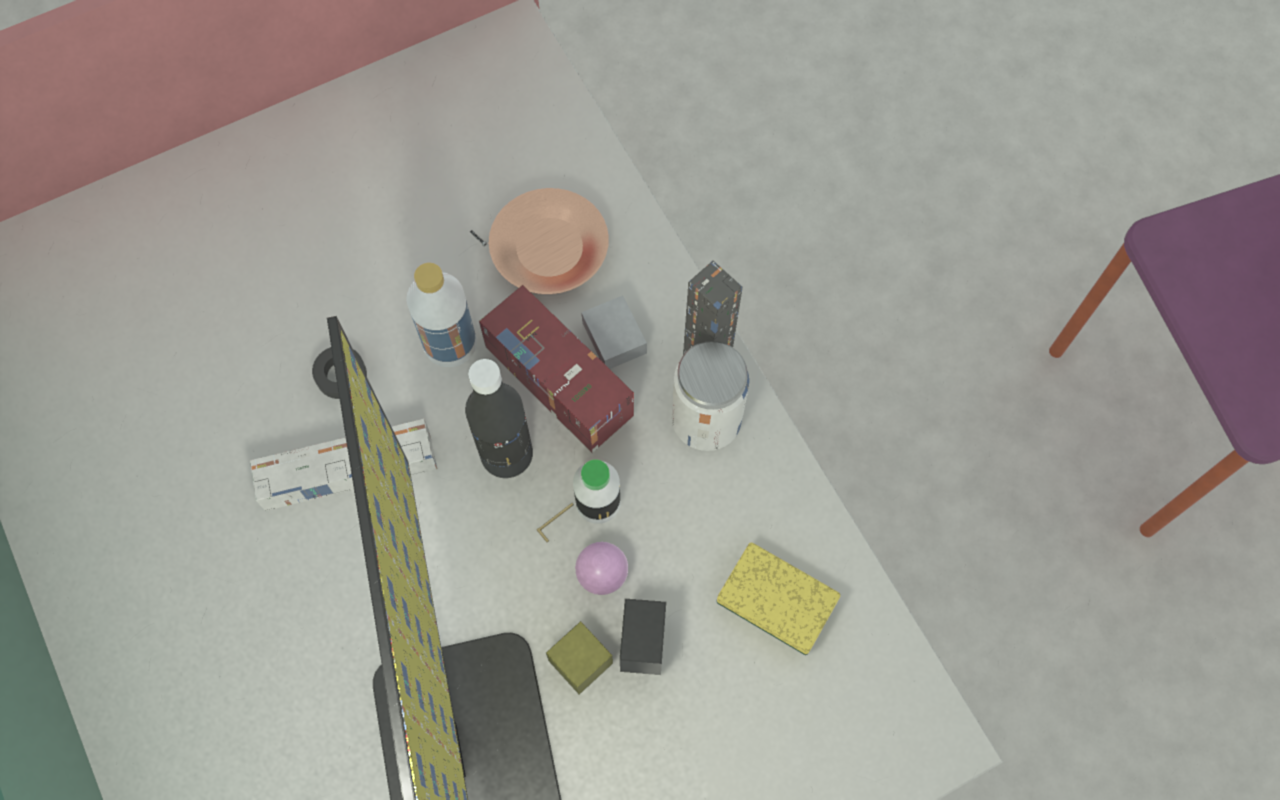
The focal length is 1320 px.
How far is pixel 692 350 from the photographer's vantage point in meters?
1.388

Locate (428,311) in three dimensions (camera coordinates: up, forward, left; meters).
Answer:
(0.094, 1.411, 0.226)

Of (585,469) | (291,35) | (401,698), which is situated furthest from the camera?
(291,35)

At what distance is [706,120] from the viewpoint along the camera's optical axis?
9.047ft

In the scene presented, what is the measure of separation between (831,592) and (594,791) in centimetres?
32.3

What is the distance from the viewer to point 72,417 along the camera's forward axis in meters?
1.508

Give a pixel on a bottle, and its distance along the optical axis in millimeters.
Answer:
(597, 491), 1385 millimeters

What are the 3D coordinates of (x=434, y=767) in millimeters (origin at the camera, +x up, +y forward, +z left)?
(-289, 1039, 162)

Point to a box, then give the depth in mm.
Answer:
(557,368), 1452 mm

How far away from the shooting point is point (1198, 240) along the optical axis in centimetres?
213.2

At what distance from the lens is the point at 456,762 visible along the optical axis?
47.30 inches

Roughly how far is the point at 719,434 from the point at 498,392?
27.1 centimetres

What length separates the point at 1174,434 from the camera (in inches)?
98.34

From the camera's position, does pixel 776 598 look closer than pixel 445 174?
Yes

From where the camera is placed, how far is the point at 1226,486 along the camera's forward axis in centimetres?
246.0

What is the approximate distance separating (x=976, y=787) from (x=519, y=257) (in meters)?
1.293

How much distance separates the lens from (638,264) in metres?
1.581

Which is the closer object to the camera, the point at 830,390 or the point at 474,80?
the point at 474,80

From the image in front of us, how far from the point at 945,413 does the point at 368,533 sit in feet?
5.674
